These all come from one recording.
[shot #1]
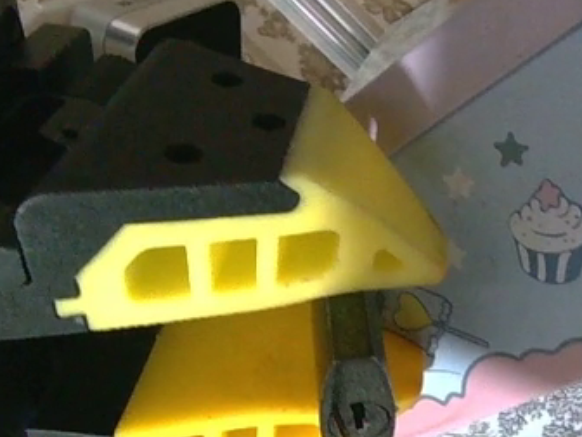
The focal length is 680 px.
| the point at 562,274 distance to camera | 4.9 inches |
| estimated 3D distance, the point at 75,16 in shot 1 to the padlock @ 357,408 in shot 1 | 4.6 inches |
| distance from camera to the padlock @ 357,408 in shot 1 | 4.5 inches |
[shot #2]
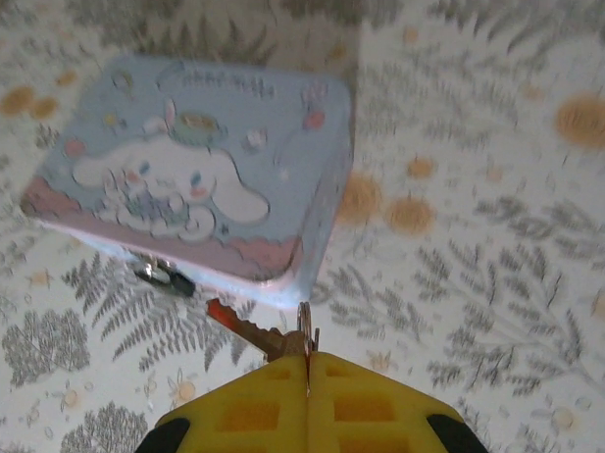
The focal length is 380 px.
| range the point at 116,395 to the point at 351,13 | 14.2 inches |
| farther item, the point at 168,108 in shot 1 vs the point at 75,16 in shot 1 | The point at 75,16 in shot 1 |
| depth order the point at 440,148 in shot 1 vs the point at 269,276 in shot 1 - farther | The point at 440,148 in shot 1 |
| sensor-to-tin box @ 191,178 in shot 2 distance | 8.3 inches |
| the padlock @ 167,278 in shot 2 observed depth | 9.4 inches |
